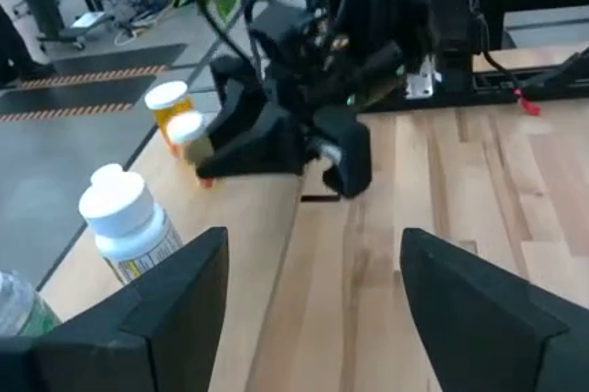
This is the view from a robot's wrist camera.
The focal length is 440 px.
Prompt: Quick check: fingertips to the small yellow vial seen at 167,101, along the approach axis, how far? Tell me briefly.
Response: Something like 13.5 inches.

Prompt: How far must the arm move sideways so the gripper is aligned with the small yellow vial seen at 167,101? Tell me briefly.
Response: Something like 4.7 inches to the left.

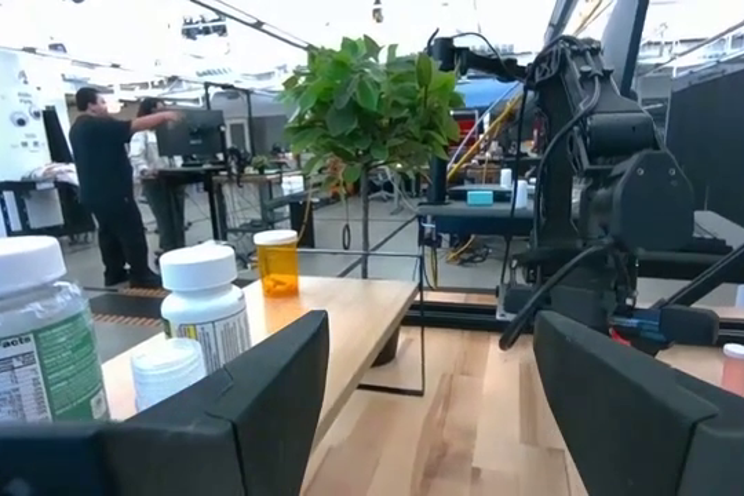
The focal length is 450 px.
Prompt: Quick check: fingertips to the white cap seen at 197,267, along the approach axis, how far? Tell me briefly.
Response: Something like 5.8 inches.

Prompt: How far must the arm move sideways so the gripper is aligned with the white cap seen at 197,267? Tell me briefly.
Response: Something like 5.0 inches to the left.

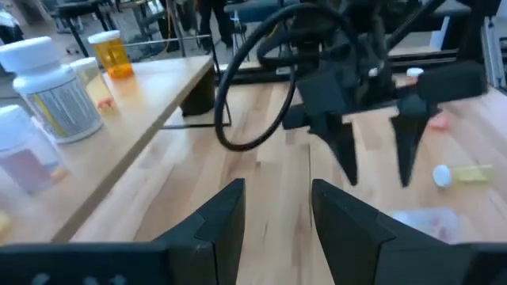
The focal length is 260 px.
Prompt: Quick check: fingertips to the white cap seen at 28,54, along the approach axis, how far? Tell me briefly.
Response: Something like 5.1 inches.

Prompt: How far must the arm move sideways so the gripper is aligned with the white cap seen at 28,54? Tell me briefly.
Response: Something like 7.9 inches to the left.

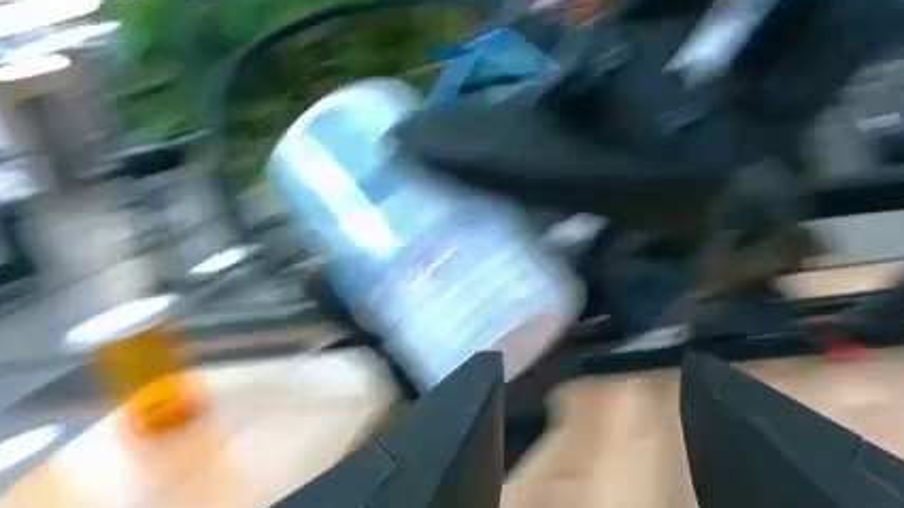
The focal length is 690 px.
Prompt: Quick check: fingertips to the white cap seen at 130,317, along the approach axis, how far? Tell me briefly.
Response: Something like 9.7 inches.

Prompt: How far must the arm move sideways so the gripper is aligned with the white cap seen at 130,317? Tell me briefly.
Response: Something like 9.1 inches to the left.

